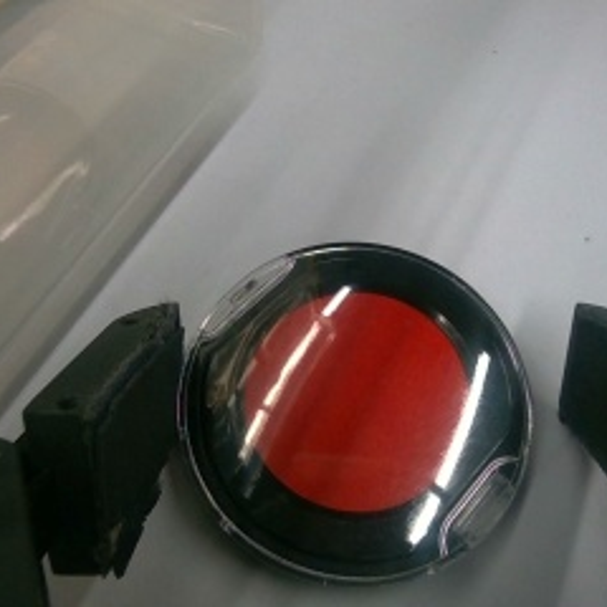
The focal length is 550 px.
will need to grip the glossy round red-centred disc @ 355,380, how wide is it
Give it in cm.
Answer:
3.4 centimeters
